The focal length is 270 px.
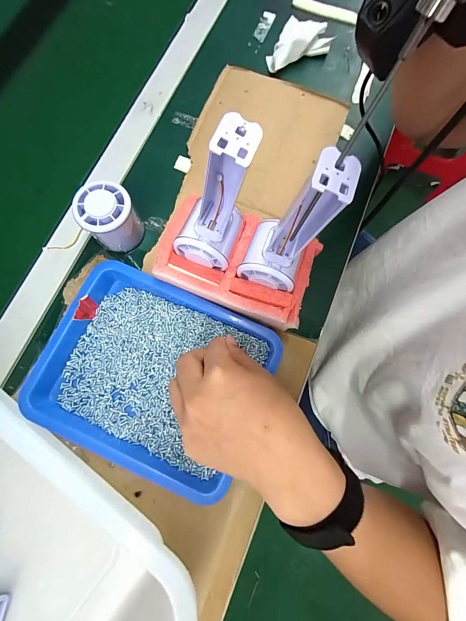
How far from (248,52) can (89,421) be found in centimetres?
52.9

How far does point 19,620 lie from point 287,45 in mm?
693

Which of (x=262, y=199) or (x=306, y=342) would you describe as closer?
(x=306, y=342)

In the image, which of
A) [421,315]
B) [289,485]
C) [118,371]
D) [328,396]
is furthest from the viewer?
[328,396]

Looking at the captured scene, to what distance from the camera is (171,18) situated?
1.10 m

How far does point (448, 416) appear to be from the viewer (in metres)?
0.20

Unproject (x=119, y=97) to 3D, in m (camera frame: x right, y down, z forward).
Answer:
(-0.194, -0.365, 0.467)

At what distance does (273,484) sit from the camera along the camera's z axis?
186mm

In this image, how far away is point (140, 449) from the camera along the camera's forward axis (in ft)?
0.88

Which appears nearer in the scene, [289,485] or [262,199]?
[289,485]

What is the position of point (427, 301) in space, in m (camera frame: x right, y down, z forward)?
(0.174, -0.008, 0.243)

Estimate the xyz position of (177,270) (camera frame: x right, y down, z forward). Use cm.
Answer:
(-5.5, -3.9, 27.1)

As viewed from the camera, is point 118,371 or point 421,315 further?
point 118,371

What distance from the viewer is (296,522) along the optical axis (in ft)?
0.61

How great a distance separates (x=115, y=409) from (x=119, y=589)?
0.16 metres

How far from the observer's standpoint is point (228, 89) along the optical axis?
364 mm

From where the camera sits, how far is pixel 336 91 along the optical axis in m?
0.38

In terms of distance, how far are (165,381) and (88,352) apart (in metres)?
0.09

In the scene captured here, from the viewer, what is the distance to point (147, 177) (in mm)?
345

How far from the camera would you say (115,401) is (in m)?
0.28

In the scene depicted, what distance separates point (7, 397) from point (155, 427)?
15.6 cm

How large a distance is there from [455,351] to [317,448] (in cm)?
12.8

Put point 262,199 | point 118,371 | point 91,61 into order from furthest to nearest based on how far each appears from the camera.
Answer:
point 91,61, point 262,199, point 118,371
